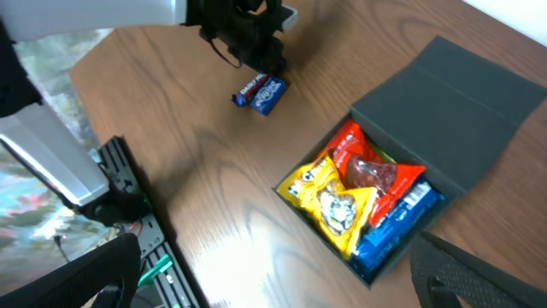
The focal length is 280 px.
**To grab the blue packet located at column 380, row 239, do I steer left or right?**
right

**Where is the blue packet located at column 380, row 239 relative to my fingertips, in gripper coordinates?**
right by 0.157 m, down by 0.209 m, forward by 0.240 m

